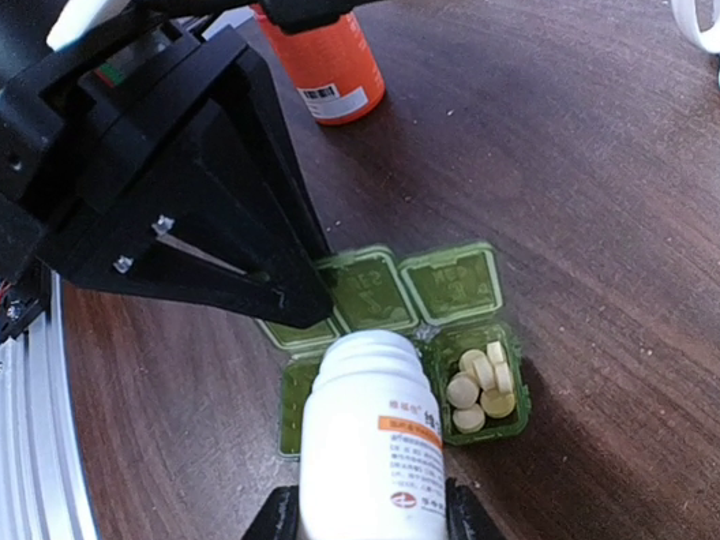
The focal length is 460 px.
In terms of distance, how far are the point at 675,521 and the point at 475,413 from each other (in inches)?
3.14

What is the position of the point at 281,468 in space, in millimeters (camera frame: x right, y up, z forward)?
(-32, -80, 173)

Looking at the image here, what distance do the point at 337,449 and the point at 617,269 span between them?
139 millimetres

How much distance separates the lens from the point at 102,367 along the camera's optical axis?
0.244 meters

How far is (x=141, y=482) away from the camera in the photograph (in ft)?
0.628

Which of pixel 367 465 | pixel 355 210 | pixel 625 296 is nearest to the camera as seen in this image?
pixel 367 465

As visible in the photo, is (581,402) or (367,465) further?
(581,402)

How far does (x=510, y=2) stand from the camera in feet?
1.010

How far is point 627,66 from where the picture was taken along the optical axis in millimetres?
226

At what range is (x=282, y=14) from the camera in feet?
0.250

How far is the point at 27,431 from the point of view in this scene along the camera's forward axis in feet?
0.778

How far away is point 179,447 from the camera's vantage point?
19.5cm

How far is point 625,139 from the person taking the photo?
199 millimetres

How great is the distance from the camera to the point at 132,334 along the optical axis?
0.820ft

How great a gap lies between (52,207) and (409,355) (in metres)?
0.086

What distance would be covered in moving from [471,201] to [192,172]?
0.149 m

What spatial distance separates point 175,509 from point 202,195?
153 millimetres

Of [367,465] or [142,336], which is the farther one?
[142,336]

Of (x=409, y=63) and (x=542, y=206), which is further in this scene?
(x=409, y=63)

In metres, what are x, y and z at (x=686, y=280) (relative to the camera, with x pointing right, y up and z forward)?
(0.129, -0.005, 0.152)

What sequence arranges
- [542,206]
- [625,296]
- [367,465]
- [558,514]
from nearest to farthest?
[367,465] < [558,514] < [625,296] < [542,206]

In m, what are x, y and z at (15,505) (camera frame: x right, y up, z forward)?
(-0.213, -0.147, 0.206)

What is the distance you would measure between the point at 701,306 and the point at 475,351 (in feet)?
0.309
